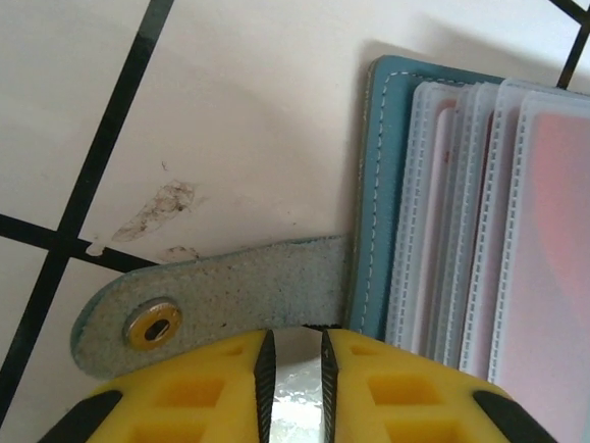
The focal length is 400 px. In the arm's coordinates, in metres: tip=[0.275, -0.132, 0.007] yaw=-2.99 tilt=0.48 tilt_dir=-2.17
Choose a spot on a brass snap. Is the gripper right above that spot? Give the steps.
Brass snap: pixel (154, 323)
Spot straight below the gripper: (295, 344)
Error right in the picture ≈ -0.032 m
Error up in the picture ≈ 0.011 m
Picture right, in the arm's axes = (cos(yaw), sin(yaw)) = (cos(-2.99), sin(-2.99)) = (-0.989, -0.151)
Picture up, in the arm's axes = (-sin(yaw), cos(yaw)) = (0.151, -0.989)
Move = error right × picture right + error up × picture up = -0.032 × (-0.989, -0.151) + 0.011 × (0.151, -0.989) = (0.033, -0.006) m
Target = tip + move = (0.275, -0.132) + (0.033, -0.006) = (0.308, -0.138) m
Length of the move = √(0.033² + (-0.006)²) = 0.034 m
Lined up (within 0.02 m)? 0.034 ≥ 0.02, so no
